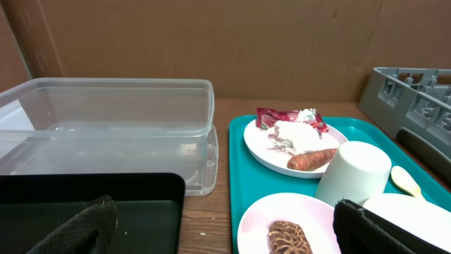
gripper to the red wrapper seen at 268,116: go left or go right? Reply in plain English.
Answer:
I'd say right.
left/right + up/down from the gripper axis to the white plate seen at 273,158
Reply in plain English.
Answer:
The gripper should go 8 cm to the right and 14 cm down.
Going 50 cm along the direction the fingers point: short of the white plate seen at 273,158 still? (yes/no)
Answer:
no
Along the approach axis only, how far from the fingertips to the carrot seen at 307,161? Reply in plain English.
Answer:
22 cm along the approach axis.
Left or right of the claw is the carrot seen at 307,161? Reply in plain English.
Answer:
Right, I think.
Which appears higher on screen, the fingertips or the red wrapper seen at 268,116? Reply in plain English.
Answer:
The red wrapper seen at 268,116 is higher in the photo.
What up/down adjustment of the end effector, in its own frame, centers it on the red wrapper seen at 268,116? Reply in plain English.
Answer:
The up/down move of the end effector in its own frame that lines it up with the red wrapper seen at 268,116 is 10 cm down.
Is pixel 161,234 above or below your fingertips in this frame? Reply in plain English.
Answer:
Pixel 161,234 appears below the fingertips in the frame.
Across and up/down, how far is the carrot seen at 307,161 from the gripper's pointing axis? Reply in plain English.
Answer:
To line the gripper up with the carrot seen at 307,161 in its own frame, it should move 12 cm to the right and 13 cm down.
